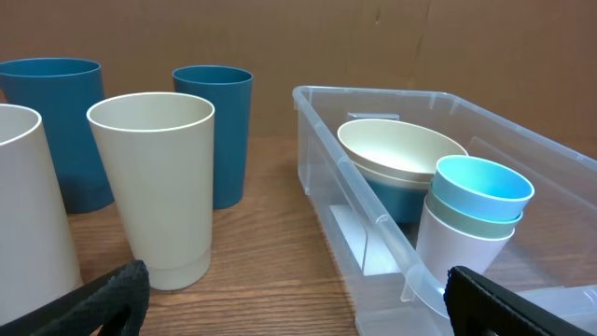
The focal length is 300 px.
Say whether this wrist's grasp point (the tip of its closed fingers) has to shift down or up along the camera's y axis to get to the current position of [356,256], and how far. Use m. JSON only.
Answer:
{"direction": "down", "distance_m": 0.041}

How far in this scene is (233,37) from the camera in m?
0.526

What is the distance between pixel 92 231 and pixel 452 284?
14.92 inches

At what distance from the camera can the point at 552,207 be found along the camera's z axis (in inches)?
13.51

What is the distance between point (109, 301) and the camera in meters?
0.075

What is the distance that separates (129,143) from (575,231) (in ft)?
1.424

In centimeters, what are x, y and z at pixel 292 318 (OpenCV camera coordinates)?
(-0.6, 13.4, 27.1)

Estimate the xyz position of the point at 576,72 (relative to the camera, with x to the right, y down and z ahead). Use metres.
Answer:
(0.637, -0.222, 0.691)

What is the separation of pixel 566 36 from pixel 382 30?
42.3 cm

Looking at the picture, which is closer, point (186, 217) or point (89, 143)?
point (186, 217)

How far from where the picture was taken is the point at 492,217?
237 mm

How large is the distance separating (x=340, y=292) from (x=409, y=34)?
50.2 centimetres

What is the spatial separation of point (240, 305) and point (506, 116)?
74.7 cm

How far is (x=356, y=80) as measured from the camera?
60.6 centimetres

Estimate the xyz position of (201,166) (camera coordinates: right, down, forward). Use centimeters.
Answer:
(-7.6, -0.2, 23.6)

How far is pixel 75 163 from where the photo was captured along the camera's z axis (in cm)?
33.4

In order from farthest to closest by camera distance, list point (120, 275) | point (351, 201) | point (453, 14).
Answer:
point (453, 14) → point (351, 201) → point (120, 275)

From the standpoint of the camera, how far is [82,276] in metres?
0.289

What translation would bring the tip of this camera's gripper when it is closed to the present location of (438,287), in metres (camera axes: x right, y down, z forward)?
(0.069, 0.024, 0.052)

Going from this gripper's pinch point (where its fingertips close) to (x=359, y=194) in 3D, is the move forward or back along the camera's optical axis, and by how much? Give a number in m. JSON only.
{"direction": "forward", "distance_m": 0.125}

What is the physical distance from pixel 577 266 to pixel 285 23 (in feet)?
1.727

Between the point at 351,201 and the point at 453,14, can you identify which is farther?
the point at 453,14

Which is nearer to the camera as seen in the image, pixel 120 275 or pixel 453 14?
pixel 120 275

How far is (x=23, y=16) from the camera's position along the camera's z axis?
45.9 cm

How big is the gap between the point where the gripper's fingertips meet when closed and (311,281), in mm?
229

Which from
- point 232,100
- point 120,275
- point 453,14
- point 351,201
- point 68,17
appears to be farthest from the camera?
point 453,14

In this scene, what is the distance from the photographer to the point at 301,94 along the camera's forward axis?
0.425 metres
